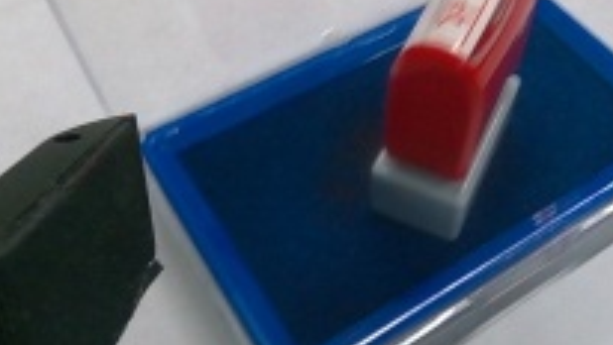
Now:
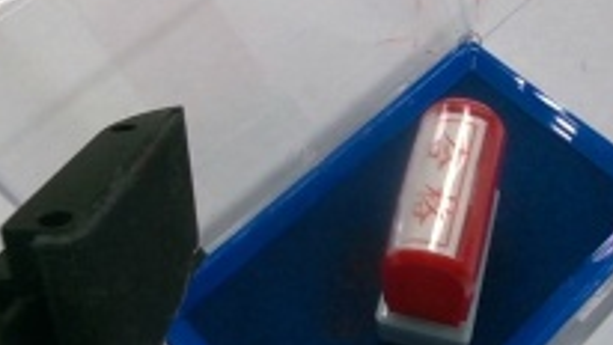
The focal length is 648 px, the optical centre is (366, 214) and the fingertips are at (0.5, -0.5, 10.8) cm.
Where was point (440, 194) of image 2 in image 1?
[463, 5]
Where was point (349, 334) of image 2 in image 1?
[340, 201]
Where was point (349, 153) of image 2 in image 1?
[372, 44]
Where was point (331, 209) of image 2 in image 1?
[345, 89]
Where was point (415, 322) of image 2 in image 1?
[410, 174]
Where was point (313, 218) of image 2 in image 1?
[326, 92]
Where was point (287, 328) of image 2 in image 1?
[278, 183]
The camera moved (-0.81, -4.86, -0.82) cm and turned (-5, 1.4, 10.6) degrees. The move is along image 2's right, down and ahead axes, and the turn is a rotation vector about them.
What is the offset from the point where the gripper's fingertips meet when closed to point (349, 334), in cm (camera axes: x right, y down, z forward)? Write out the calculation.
In image 1: (340, 201)
Lens distortion: small
Corrected for the turn = (340, 201) rotated by (5, -1.4, -10.6) degrees = (317, 151)
Disparity in y = 151 − 334 = -183 px
Pixels from centre = 151 − 214 = -63 px
Depth = (focal length × move down − pixels from centre × move ahead) ÷ disparity = (648 × (-4.86) − (-63) × (-0.82)) ÷ (-183) = (-3149.28 − 51.66) ÷ (-183) = -3200.94 ÷ (-183) = 17.5 cm
Right of the camera = (x − centre x) × depth ÷ focal length = (349 − 366) × 17.5 ÷ 648 = -0.5 cm
Down from the camera = (y − centre y) × depth ÷ focal length = (334 − 214) × 17.5 ÷ 648 = 3.2 cm
From the fingertips = (right, down, depth) − fingertips = (-0.5, 3.2, 17.5) − (0.5, -0.5, 10.8) = (-1.0, 3.7, 6.7) cm
Would the fingertips close on that exact spot? no
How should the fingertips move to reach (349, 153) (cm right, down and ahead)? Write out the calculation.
In image 1: (372, 44)
Lens distortion: small
Corrected for the turn = (372, 44) rotated by (5, -1.4, -10.6) degrees = (319, -14)
Disparity in y = -14 − 153 = -167 px
Pixels from centre = -14 − 214 = -228 px
Depth = (focal length × move down − pixels from centre × move ahead) ÷ disparity = (648 × (-4.86) − (-228) × (-0.82)) ÷ (-167) = (-3149.28 − 186.96) ÷ (-167) = -3336.24 ÷ (-167) = 20.0 cm
Right of the camera = (x − centre x) × depth ÷ focal length = (349 − 366) × 20.0 ÷ 648 = -0.5 cm
Down from the camera = (y − centre y) × depth ÷ focal length = (153 − 214) × 20.0 ÷ 648 = -1.9 cm
From the fingertips = (right, down, depth) − fingertips = (-0.5, -1.9, 20.0) − (0.5, -0.5, 10.8) = (-1.0, -1.4, 9.2) cm
Would the fingertips close on that exact spot? no
